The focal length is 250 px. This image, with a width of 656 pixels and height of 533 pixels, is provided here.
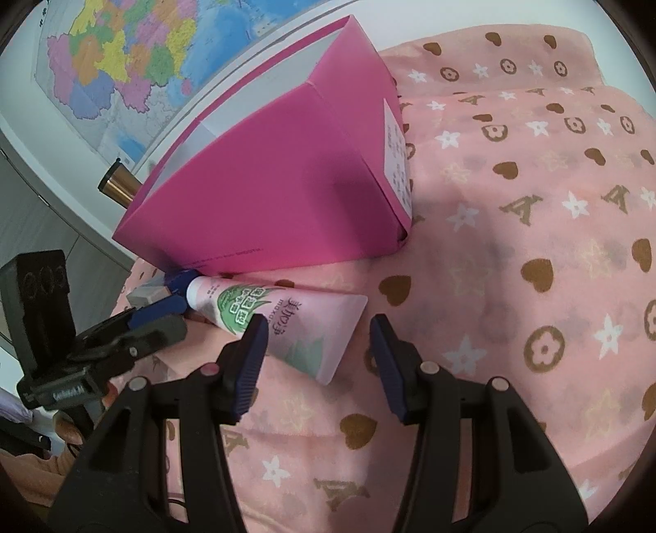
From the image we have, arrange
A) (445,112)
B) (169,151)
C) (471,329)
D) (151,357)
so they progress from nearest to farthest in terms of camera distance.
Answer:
(471,329) < (445,112) < (151,357) < (169,151)

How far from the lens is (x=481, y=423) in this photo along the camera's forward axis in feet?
0.18

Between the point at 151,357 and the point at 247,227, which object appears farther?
the point at 151,357

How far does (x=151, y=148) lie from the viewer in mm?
474

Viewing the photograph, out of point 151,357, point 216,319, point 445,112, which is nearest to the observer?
point 216,319

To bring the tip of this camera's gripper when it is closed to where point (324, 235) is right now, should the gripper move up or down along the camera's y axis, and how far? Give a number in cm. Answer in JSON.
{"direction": "up", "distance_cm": 4.8}

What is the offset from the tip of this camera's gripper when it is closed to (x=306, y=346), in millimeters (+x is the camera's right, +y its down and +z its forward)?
(-7, 8, -7)

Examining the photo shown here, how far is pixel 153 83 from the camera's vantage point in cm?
31.3

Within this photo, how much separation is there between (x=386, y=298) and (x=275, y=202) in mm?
76

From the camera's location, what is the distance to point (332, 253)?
155mm

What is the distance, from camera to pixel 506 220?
109 mm

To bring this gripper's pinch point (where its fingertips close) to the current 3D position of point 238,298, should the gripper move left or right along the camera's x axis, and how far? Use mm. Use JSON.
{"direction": "left", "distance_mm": 52}

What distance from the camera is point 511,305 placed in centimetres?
8.9

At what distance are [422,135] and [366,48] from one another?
9.0 cm

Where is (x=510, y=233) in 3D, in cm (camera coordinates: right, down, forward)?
(10.1, -1.2, 10.4)

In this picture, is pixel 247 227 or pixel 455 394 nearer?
pixel 455 394

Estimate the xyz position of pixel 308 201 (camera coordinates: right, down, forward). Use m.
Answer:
(-0.004, -0.026, 0.116)

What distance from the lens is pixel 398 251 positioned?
142 millimetres

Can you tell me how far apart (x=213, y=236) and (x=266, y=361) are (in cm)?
9.0

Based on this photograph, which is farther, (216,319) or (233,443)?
(216,319)

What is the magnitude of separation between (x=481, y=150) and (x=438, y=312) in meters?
0.12

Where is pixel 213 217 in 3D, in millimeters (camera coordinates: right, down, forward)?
(-63, -24, 142)

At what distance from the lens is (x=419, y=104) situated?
8.12 inches

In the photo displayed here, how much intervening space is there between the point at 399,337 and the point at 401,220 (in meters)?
0.06

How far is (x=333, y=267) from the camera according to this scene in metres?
0.16

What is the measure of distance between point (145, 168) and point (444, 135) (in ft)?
2.32

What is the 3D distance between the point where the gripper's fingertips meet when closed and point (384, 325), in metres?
0.04
